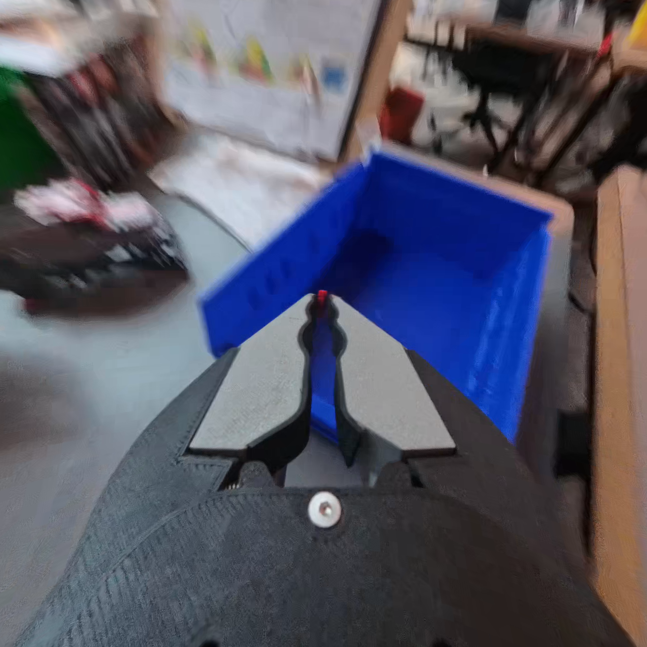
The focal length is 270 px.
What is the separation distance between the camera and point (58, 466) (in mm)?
216

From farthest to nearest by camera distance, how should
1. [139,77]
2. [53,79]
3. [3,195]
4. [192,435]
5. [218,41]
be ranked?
[139,77] > [3,195] > [218,41] > [53,79] > [192,435]

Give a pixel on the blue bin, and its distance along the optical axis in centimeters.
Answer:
[437,266], 36.4 centimeters

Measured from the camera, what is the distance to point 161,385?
256 millimetres

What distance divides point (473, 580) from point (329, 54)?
45.5 centimetres

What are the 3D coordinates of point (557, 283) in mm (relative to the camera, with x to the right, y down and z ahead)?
(312, -53, 362)

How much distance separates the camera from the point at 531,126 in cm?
179.7

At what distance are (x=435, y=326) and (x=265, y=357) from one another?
26.6 cm

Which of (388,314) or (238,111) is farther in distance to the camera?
(238,111)

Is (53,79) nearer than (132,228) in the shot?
No

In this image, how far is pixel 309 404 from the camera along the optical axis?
0.077 m

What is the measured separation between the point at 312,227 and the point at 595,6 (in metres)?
2.286

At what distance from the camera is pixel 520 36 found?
40.91 inches

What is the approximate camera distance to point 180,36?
364 millimetres

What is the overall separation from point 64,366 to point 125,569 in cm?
30.6

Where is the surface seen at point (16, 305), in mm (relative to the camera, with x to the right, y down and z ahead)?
(-328, -19, 290)

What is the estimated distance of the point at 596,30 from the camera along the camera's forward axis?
3.557ft

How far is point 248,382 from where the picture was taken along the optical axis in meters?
0.082
